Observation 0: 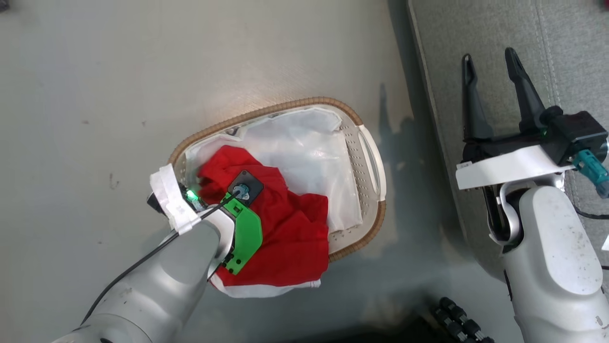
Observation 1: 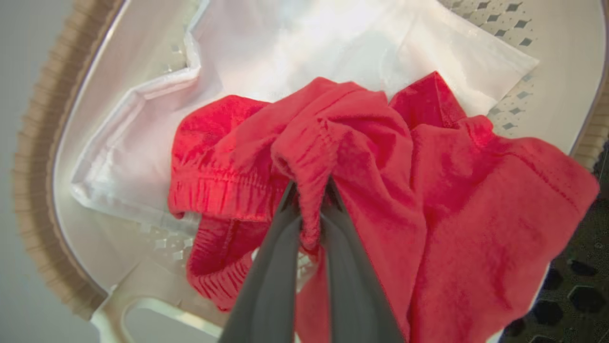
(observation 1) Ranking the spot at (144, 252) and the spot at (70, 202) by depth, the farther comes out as the spot at (144, 252).
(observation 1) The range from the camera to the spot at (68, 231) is 3.9 inches.
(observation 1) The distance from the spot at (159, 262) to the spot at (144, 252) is 0.4 inches.
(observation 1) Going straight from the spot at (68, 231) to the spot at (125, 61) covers 3.3 inches.
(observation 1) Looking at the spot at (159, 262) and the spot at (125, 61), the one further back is the spot at (159, 262).
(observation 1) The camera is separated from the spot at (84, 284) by 3.8 inches.
